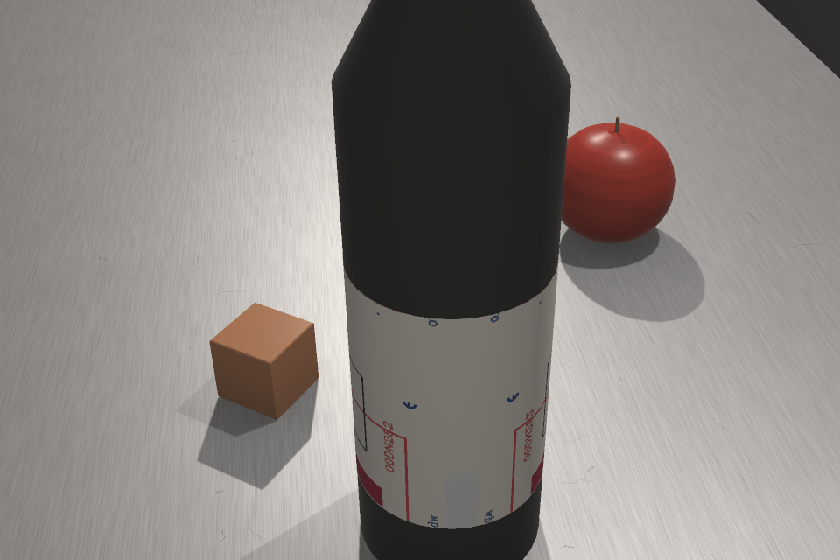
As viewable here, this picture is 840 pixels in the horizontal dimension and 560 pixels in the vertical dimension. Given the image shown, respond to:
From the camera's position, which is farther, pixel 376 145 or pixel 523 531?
pixel 523 531

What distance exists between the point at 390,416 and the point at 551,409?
0.565 feet

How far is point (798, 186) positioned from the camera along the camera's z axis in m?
0.783

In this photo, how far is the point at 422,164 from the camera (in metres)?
0.365

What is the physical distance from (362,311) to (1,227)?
0.432 metres

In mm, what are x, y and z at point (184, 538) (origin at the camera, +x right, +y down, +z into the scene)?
(-114, 125, 517)

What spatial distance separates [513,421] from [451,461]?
1.20 inches

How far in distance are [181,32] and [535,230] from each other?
29.02 inches

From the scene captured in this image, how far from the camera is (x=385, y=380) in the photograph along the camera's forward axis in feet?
1.411

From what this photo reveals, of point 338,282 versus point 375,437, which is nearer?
point 375,437

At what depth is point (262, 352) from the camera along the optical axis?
0.568 meters

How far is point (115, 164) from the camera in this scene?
2.703 ft

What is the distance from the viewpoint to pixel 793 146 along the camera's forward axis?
83.3cm

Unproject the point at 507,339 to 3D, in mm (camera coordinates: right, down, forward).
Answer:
(34, 23, 413)

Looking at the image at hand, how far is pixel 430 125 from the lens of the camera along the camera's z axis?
14.04 inches

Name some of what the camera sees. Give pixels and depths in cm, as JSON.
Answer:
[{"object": "cube", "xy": [264, 360], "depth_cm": 56.3}]

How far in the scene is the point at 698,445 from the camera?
564 millimetres

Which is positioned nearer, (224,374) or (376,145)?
(376,145)
